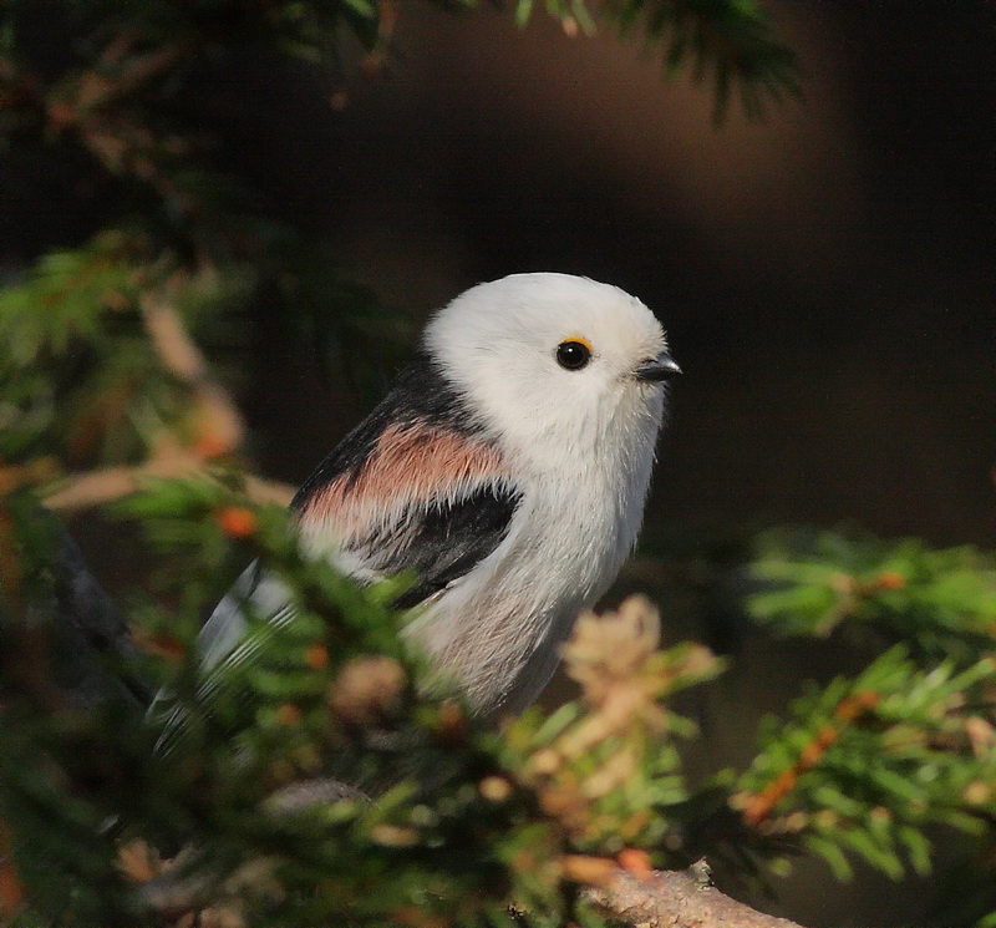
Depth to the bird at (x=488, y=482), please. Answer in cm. Around 17.8 cm.
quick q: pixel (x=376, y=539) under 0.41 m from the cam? yes
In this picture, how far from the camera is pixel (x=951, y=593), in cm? 15.1 cm from the camera.
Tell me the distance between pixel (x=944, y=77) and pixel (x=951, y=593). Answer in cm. The distance is about 12.1 cm.
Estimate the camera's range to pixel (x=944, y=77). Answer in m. Somewhere near 0.250 m.
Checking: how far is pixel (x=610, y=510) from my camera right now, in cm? About 17.7 cm.
